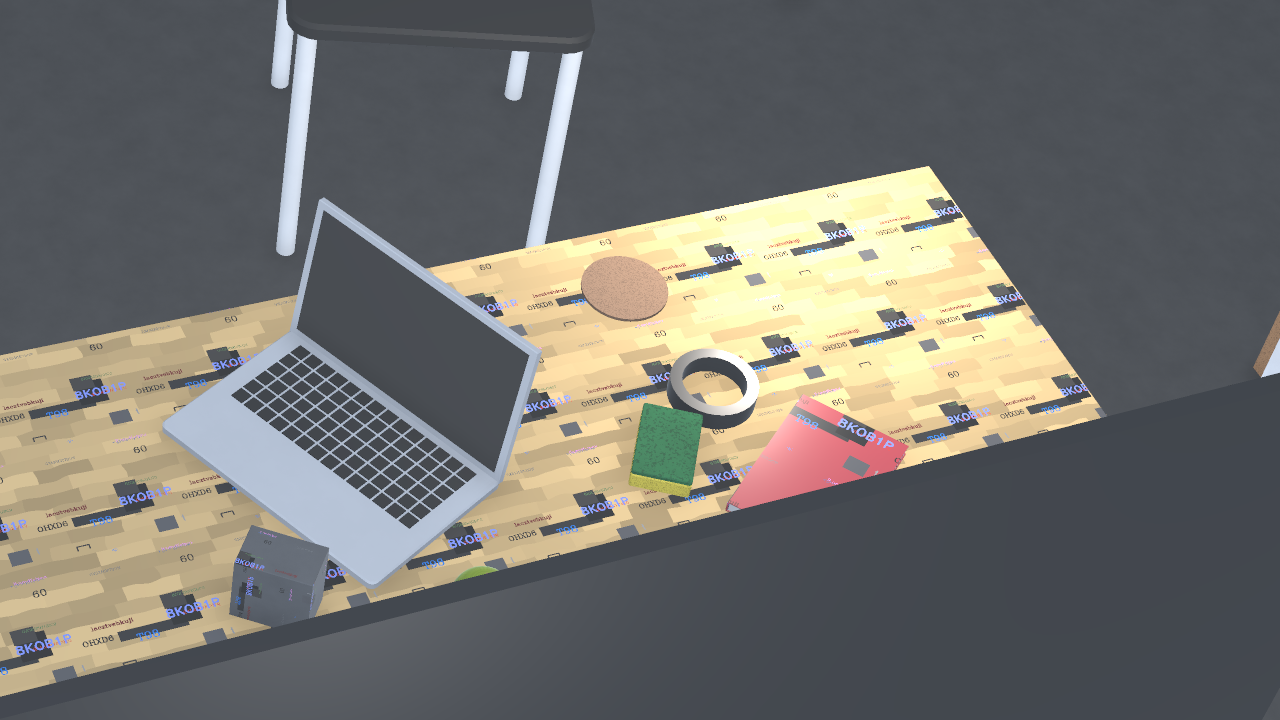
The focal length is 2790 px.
Prompt: between the surface at [274, 285] and the coaster at pixel [624, 288] which is further from camera
Response: the surface at [274, 285]

Prompt: Camera distance of the laptop at pixel [367, 405], in metres?
Response: 3.09 metres

Prompt: The sponge at pixel [666, 450] — depth, in metres?
Response: 3.10 metres

